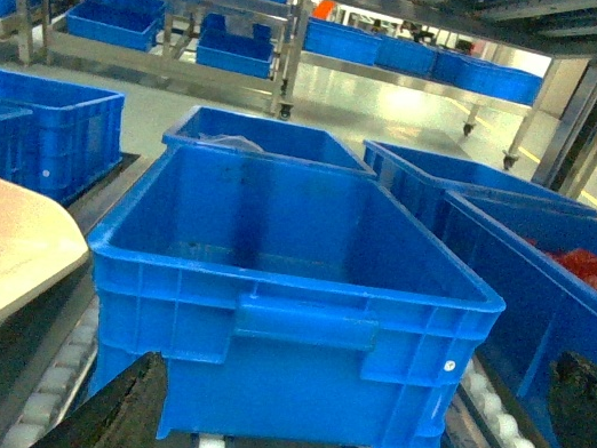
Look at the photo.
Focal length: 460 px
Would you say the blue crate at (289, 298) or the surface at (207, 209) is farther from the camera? the surface at (207, 209)
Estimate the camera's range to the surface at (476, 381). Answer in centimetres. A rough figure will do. roughly 57 cm
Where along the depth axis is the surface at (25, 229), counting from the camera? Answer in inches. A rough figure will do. roughly 12 in
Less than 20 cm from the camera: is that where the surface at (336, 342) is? no
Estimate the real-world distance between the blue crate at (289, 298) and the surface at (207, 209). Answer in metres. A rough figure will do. roughly 0.44 m
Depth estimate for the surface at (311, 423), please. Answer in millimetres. roughly 377 mm
